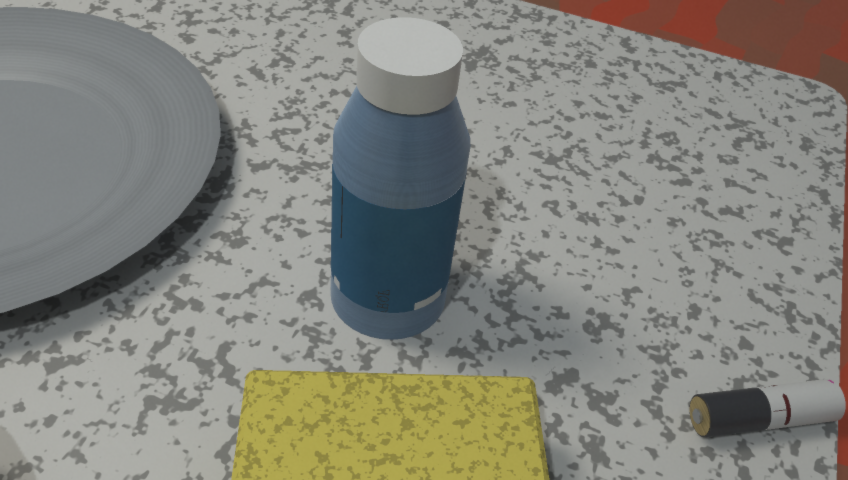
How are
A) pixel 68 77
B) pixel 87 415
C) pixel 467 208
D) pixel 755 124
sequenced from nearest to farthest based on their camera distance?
pixel 87 415 → pixel 467 208 → pixel 68 77 → pixel 755 124

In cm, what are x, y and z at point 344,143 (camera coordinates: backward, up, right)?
(-25.2, 2.9, -2.4)

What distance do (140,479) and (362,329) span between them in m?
0.09

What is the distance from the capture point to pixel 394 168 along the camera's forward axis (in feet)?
0.81

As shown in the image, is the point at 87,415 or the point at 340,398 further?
the point at 87,415

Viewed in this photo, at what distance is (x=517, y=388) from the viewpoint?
0.25 m

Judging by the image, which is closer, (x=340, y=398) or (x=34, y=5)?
(x=340, y=398)

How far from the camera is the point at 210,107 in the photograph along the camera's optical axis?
35.8 cm

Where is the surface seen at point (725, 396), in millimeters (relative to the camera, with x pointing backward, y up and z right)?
(-279, -52, 100)

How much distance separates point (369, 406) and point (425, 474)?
2.6 cm

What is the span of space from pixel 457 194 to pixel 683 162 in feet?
0.54

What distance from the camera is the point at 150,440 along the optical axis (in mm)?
264

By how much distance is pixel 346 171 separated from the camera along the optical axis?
254 mm

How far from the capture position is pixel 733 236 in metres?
0.35

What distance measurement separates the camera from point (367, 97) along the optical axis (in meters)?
0.24

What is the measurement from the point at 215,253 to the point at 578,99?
0.644 feet

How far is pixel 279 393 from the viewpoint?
244 mm
